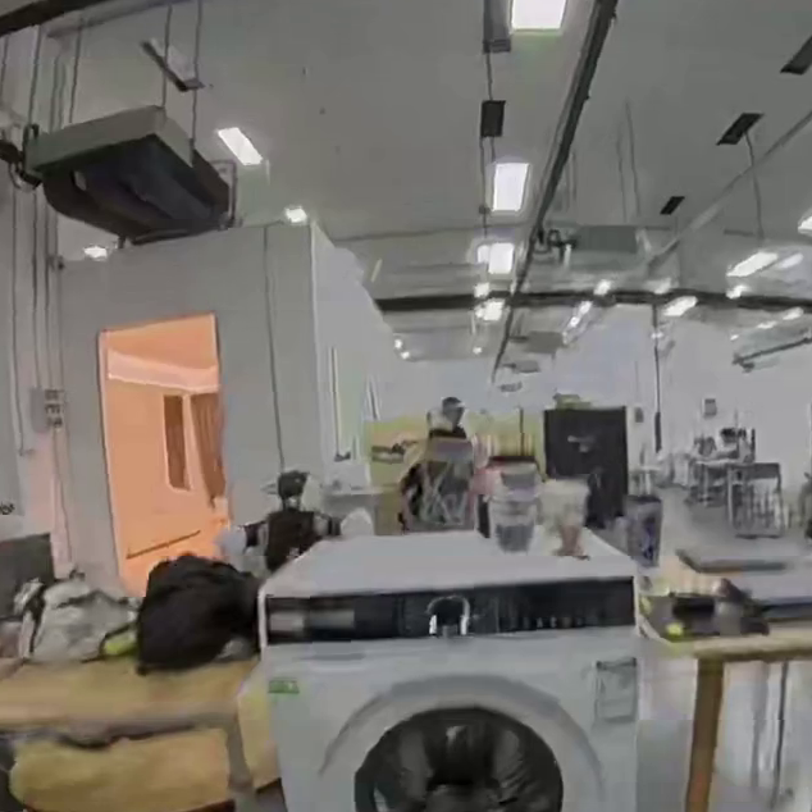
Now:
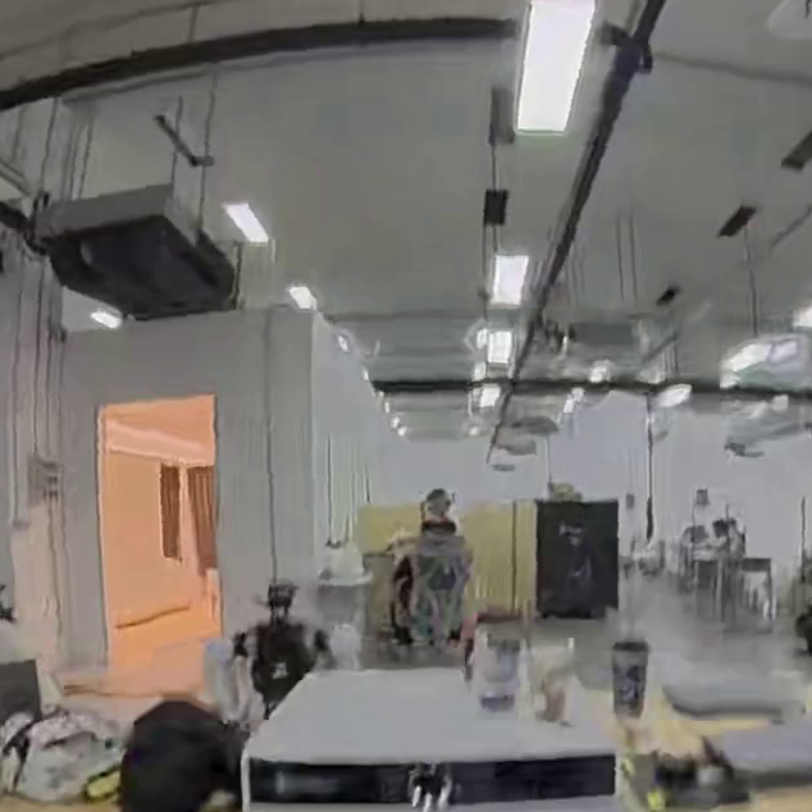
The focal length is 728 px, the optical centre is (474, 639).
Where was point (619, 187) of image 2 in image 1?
[617, 96]
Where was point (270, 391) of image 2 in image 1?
[272, 306]
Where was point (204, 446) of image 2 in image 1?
[206, 371]
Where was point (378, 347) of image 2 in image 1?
[378, 266]
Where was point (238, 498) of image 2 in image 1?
[244, 412]
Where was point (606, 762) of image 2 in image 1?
[625, 589]
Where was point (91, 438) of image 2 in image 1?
[93, 366]
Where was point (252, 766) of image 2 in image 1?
[269, 604]
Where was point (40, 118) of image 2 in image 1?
[25, 48]
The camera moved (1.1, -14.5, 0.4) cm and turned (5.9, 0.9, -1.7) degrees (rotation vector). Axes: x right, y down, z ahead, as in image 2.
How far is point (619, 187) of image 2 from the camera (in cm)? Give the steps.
Same point in image 1: (617, 96)
Lens distortion: too large to triangulate
Depth by eye ≈ 696.4 cm
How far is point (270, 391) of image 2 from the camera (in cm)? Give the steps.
Same point in image 1: (272, 306)
Lens distortion: too large to triangulate
Depth by eye ≈ 566.2 cm
